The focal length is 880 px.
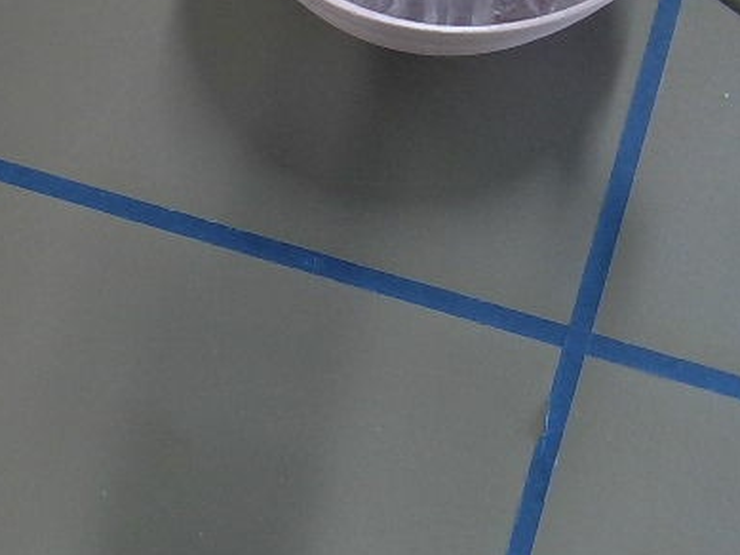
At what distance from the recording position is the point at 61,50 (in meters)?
0.398

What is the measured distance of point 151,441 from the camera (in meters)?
0.380

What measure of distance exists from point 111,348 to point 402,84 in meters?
0.177

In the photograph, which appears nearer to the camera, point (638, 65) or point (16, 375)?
point (16, 375)

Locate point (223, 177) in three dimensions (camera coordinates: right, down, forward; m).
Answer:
(-0.066, -0.045, 0.394)

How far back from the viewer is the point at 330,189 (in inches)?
15.55

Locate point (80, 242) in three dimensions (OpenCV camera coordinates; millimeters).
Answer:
(-131, -16, 389)

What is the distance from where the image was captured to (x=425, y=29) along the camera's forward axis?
312 millimetres

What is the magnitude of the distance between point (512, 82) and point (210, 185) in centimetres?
14.4

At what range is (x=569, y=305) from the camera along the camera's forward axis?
0.392 m

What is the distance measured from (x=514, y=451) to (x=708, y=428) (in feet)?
0.271

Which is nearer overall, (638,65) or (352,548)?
(352,548)

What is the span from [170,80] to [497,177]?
15.5 centimetres

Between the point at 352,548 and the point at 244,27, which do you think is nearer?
the point at 352,548

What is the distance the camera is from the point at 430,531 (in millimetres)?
379

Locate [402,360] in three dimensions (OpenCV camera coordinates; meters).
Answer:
(0.014, 0.036, 0.387)

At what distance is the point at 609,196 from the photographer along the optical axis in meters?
0.398

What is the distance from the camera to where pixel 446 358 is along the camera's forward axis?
38.8 centimetres

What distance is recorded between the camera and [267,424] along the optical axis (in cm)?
38.2

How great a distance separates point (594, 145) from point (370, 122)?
0.100 m

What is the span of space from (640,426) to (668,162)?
0.383ft
